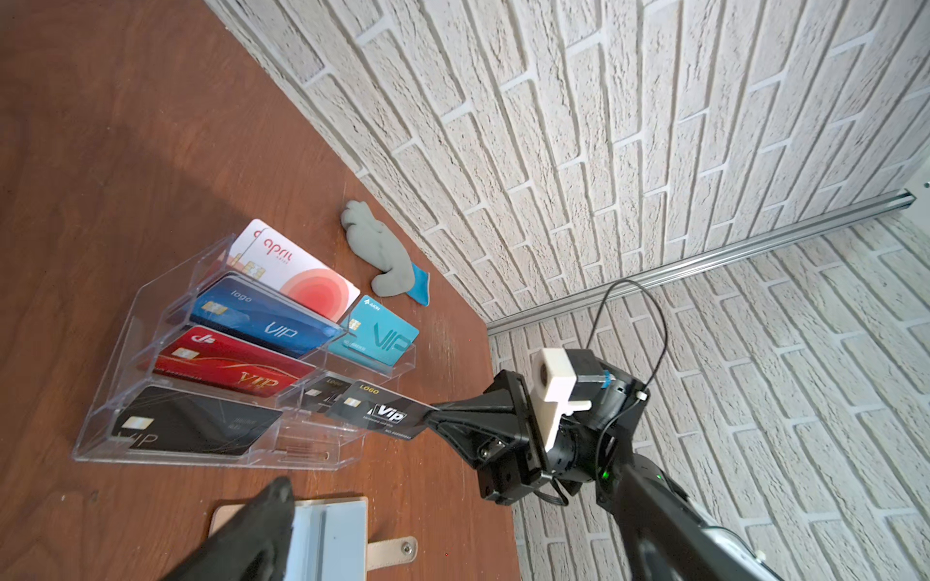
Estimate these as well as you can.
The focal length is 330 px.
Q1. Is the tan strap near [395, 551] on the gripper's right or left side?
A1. Left.

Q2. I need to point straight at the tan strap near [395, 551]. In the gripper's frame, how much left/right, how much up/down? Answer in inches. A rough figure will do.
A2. Left 2 inches and down 12 inches.

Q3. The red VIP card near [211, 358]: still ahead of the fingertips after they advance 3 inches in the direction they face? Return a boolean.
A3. True

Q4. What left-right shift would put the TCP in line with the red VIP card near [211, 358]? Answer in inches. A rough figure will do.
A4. Left 6 inches.

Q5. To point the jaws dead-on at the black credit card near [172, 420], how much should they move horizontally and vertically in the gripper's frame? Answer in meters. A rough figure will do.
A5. Left 0.17 meters and down 0.06 meters.

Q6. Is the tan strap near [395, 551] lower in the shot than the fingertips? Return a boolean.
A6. True.

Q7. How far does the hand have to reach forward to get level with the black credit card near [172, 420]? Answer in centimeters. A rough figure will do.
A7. 9 centimeters.

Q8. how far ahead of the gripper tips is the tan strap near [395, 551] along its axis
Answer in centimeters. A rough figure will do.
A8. 14 centimeters.

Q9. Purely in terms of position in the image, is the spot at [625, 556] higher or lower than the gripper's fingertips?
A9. Lower.

